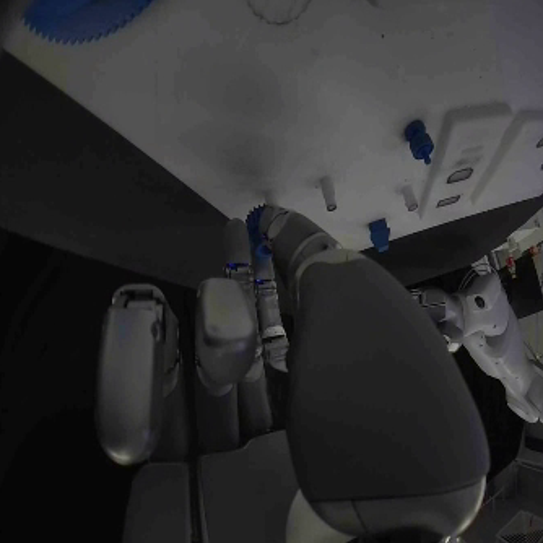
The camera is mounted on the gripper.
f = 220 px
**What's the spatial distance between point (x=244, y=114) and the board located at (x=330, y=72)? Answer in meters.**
0.04 meters

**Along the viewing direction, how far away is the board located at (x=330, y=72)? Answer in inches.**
Around 3 inches.

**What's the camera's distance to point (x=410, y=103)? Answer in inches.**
It's roughly 4 inches from the lens.

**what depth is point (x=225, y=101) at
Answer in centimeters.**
The camera is 9 centimeters from point (x=225, y=101).

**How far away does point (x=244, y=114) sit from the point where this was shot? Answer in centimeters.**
10 centimeters.

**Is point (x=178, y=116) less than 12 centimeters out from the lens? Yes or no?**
Yes.

